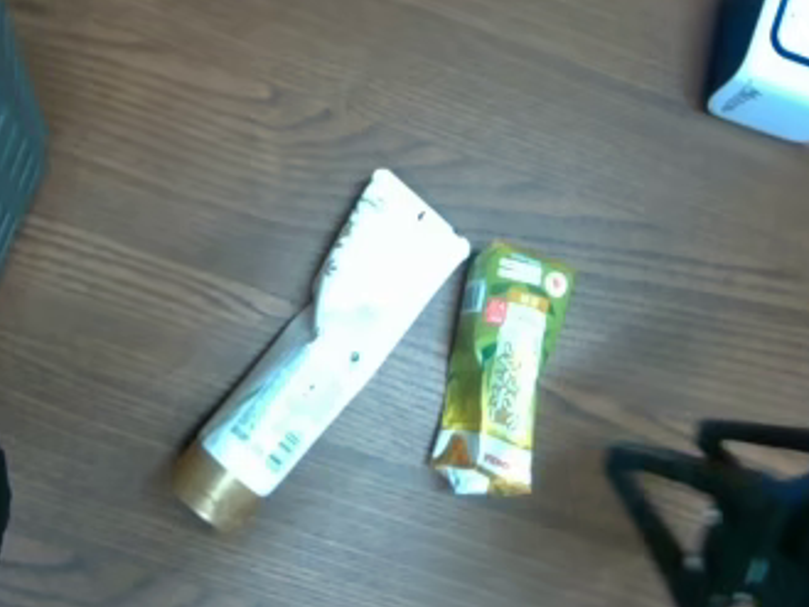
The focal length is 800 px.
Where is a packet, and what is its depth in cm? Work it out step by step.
Pixel: (520, 283)
Edge pixels: (475, 491), (526, 251)
Size in pixels = √((526 - 475)² + (491 - 251)²) = 245 px
True size ≈ 13.6 cm
Depth = focal length · true size / size in pixels = 800 · 13.6 / 245 = 44.4 cm
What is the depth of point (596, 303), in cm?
50.9
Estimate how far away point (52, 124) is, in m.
0.472
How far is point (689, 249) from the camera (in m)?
0.530
